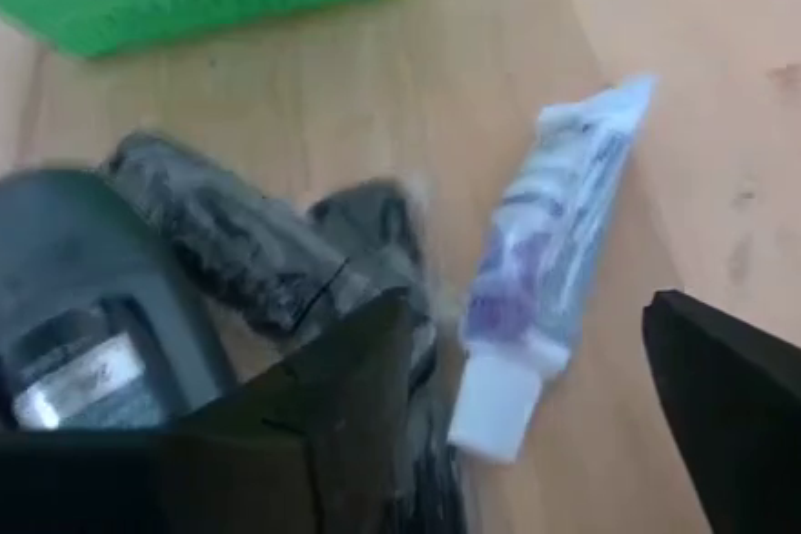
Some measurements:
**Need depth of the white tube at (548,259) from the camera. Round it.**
0.13 meters

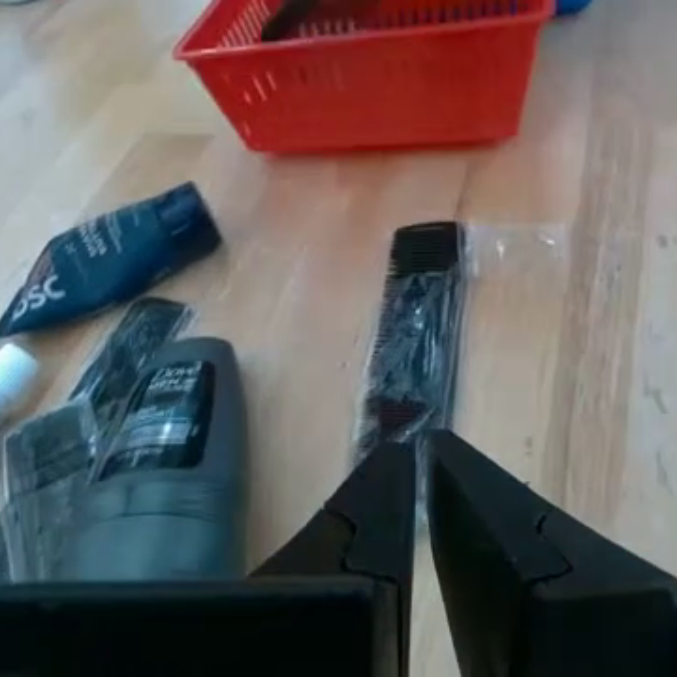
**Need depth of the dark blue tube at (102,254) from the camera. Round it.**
0.25 meters

